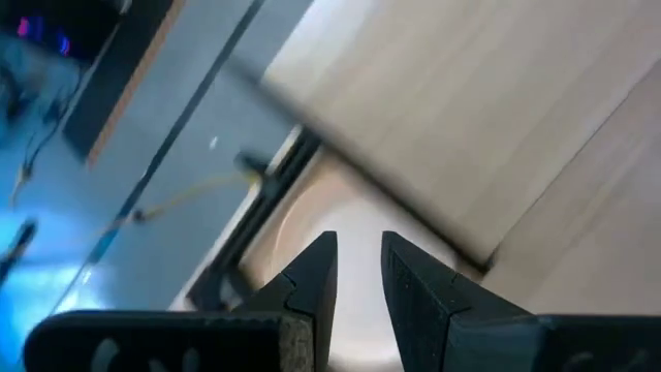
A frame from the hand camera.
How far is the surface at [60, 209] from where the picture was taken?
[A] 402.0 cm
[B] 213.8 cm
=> [B] 213.8 cm
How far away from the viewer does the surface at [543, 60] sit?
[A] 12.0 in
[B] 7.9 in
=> [A] 12.0 in
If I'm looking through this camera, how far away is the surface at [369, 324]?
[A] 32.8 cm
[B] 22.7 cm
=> [A] 32.8 cm
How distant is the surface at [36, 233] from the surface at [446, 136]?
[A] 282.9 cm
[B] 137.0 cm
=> [A] 282.9 cm
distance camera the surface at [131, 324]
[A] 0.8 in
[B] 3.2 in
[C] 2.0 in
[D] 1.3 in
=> [D] 1.3 in
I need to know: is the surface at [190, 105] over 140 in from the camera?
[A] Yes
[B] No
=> [B] No
